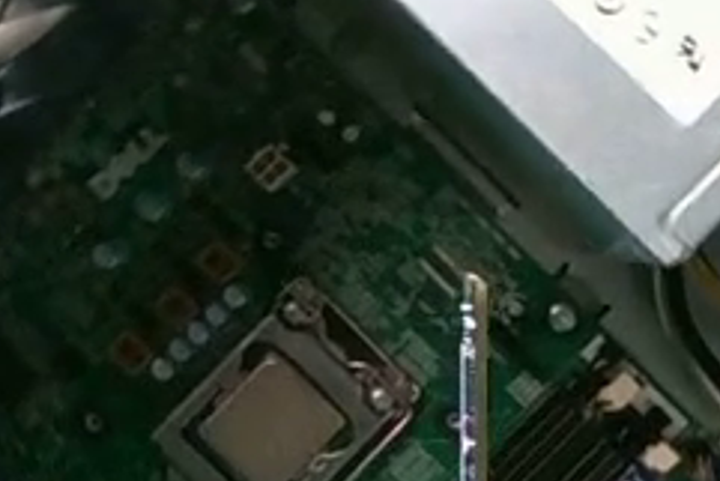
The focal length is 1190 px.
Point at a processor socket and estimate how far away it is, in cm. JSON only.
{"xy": [303, 401], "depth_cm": 34.1}
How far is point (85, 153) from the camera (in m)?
0.347
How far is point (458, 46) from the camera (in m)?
0.206
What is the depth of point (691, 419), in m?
0.348
